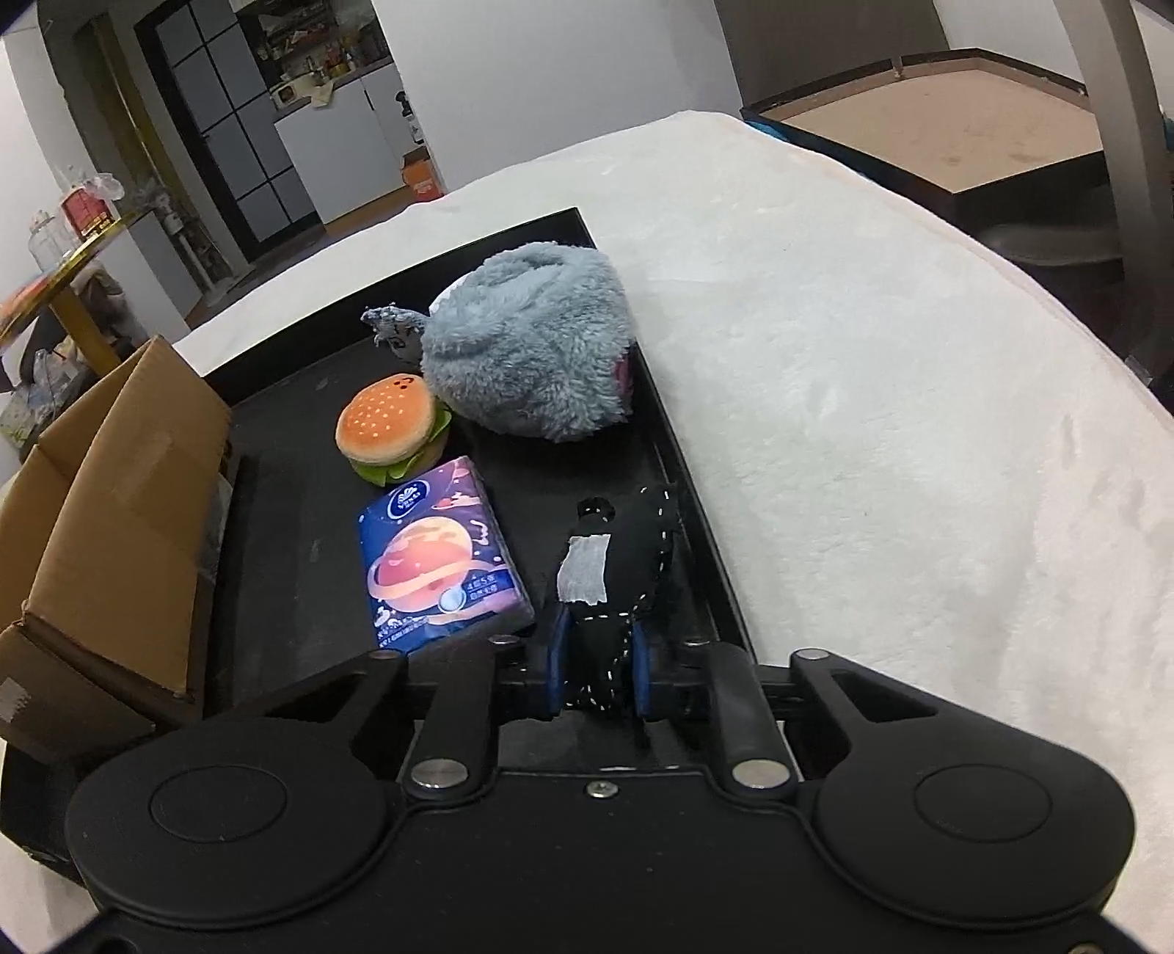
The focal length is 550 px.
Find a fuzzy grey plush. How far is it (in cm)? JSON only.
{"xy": [527, 346], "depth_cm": 16.0}
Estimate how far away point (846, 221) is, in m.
0.25
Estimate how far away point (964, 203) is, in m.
0.24
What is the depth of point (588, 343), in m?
0.16
